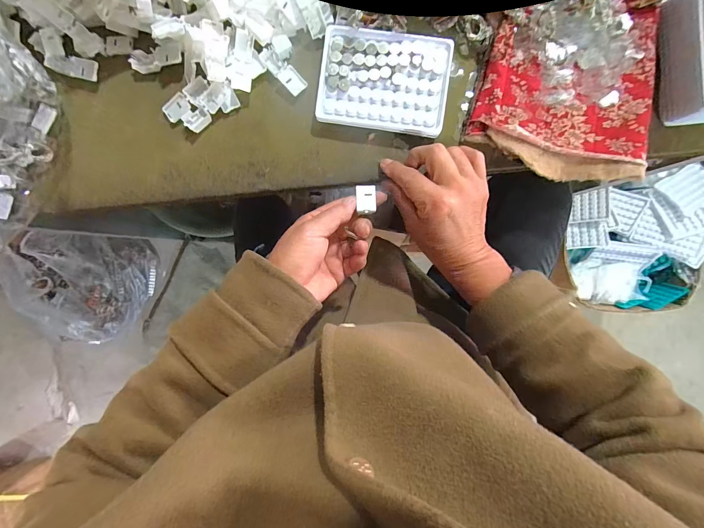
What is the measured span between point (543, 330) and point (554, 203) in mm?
183

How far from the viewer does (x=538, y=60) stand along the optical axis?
1.057 feet

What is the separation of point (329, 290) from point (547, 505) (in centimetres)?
22.8

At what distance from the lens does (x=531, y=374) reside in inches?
11.24

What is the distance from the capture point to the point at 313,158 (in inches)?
13.65

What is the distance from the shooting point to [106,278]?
896mm

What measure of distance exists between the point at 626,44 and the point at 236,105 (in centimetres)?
39.7

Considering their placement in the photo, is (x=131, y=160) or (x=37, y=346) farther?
(x=37, y=346)

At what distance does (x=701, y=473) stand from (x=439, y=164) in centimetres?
27.6

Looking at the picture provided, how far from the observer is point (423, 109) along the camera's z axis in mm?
331

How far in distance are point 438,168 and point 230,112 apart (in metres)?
0.225

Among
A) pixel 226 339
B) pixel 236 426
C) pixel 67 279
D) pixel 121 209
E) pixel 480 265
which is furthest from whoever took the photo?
pixel 67 279

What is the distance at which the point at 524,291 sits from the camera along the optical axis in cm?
29.4

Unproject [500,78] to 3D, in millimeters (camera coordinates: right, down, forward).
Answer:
(148, -186, 324)

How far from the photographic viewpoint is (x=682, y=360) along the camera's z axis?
1.056 meters

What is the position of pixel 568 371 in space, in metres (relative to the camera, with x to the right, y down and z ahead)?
(0.181, 0.090, 0.270)

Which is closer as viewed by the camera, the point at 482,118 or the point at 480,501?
the point at 480,501

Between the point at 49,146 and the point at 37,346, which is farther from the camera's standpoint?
the point at 37,346

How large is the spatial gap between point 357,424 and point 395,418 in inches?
0.92

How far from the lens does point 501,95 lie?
0.326 m

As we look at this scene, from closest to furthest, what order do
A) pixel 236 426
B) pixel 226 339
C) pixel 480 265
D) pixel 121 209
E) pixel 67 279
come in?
pixel 236 426 → pixel 226 339 → pixel 480 265 → pixel 121 209 → pixel 67 279

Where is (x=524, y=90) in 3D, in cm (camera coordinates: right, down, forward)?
(17.4, -17.5, 32.5)

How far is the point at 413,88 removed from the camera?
329 mm
